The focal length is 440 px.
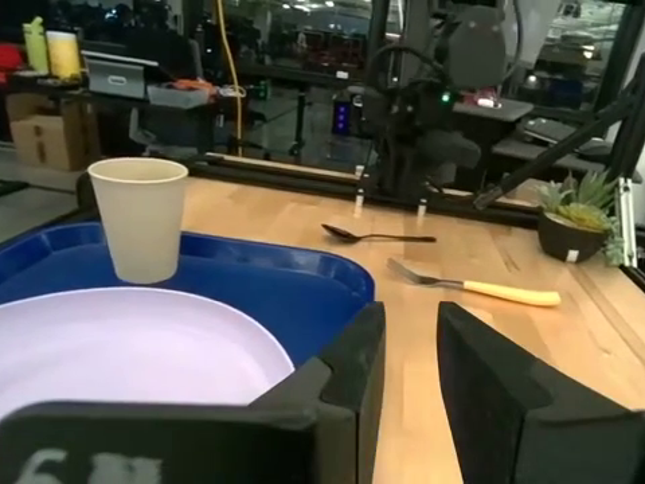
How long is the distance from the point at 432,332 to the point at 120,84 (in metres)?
2.122

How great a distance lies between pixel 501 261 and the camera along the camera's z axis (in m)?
0.628

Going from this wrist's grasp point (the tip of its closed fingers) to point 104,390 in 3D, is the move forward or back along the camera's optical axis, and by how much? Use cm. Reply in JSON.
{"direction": "forward", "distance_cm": 21.3}

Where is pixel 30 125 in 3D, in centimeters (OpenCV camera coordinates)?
(-201.7, -80.7, 323.9)

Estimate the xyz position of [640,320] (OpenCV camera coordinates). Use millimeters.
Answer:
(402, 100, 506)

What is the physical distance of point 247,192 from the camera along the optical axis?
776mm

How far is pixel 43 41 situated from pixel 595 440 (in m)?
2.721

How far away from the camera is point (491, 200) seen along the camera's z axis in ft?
2.657

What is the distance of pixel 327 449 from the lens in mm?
44

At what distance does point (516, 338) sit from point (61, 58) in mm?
2402

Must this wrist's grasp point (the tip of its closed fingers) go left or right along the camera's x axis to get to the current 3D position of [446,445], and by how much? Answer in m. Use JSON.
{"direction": "right", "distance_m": 0.069}

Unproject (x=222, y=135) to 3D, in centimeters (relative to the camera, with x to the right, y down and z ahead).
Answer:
(-58.2, -63.0, 264.7)

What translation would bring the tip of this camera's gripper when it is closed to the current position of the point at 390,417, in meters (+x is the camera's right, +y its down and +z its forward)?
(0.030, 0.114, 0.220)

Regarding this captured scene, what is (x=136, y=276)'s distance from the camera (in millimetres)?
454

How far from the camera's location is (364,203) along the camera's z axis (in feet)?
2.565

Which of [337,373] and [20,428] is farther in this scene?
[337,373]

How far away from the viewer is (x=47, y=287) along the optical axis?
438 mm

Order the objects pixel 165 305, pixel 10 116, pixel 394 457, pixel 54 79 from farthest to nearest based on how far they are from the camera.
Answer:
1. pixel 10 116
2. pixel 54 79
3. pixel 165 305
4. pixel 394 457

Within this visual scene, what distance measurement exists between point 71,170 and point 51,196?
45.8 centimetres

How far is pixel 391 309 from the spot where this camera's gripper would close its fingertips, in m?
0.371

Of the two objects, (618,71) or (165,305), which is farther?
(618,71)

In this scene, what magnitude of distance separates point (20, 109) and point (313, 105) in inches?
82.01

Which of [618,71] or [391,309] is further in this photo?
[618,71]

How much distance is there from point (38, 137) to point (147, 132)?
1197 millimetres

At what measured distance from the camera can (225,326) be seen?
0.356 metres

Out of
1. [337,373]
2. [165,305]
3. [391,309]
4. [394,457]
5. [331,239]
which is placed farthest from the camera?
[331,239]

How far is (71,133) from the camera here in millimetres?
3276
